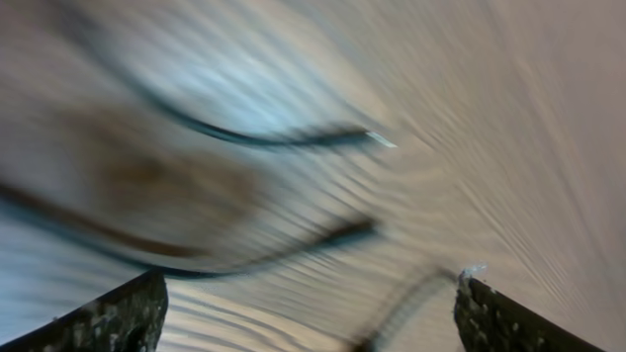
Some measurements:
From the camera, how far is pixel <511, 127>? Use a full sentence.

Pixel <511, 127> is at a depth of 225 millimeters.

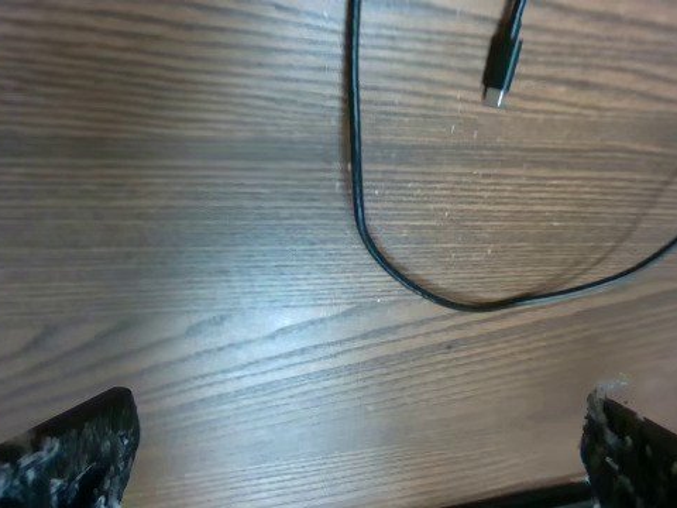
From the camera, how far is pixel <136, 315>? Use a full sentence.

Pixel <136, 315> is at a depth of 232 millimeters.

